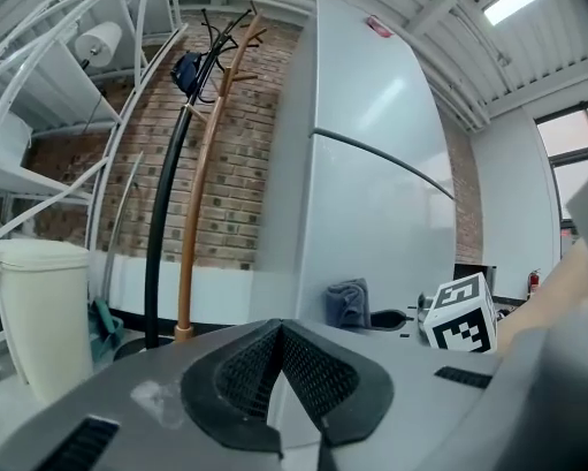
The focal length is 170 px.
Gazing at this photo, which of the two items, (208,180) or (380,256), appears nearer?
(380,256)

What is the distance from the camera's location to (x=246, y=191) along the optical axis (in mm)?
832

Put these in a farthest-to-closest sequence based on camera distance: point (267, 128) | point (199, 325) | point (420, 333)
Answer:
point (267, 128) > point (199, 325) > point (420, 333)

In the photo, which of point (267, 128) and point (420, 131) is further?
point (267, 128)

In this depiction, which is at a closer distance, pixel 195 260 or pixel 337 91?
pixel 337 91

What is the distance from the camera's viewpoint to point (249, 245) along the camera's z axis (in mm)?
826

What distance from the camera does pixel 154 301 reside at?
461 millimetres

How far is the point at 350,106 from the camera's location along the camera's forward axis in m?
0.298

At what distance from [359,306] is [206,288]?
74.0cm

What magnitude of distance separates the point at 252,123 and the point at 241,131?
0.086 metres

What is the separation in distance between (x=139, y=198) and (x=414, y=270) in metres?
1.083

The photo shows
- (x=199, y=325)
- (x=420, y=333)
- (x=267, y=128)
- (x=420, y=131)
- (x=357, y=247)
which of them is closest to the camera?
(x=420, y=333)

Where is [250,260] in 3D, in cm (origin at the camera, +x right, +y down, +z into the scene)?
(-21.1, 12.4, 82.3)

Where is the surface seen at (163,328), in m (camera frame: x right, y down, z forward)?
(-0.575, 0.424, 0.604)

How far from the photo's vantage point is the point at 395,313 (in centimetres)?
23.3

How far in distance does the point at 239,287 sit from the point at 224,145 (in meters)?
0.726

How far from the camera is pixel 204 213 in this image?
75.9 cm

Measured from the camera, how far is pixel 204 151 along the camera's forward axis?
0.406 meters

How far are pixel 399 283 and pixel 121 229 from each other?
1096 millimetres

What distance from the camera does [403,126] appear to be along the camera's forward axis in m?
0.354

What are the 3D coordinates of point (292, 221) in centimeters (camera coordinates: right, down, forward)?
(-0.2, -2.5, 31.9)

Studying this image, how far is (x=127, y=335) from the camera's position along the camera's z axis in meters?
0.524

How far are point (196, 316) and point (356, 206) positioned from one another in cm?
83.5
